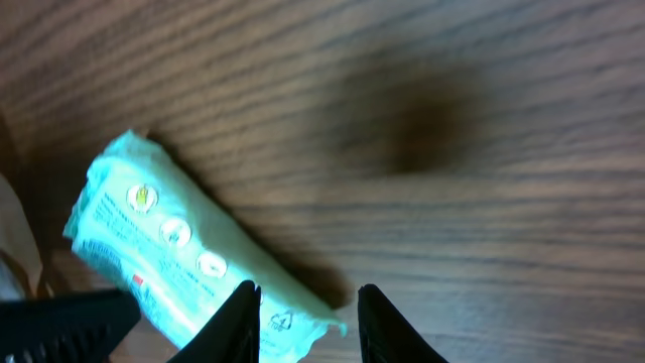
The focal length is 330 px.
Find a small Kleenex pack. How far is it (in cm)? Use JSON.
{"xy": [155, 236], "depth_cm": 13.6}
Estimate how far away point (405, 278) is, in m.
0.14
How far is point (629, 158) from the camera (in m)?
0.10
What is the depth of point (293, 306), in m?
0.14
